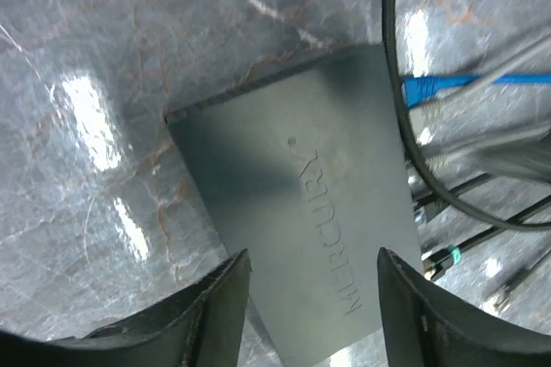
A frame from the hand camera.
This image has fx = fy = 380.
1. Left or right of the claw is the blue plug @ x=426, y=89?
Right
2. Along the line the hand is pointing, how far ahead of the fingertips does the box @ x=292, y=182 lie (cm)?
About 4.2cm
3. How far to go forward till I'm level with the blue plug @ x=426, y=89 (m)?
About 0.095m
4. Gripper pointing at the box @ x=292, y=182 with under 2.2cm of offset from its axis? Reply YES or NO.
YES
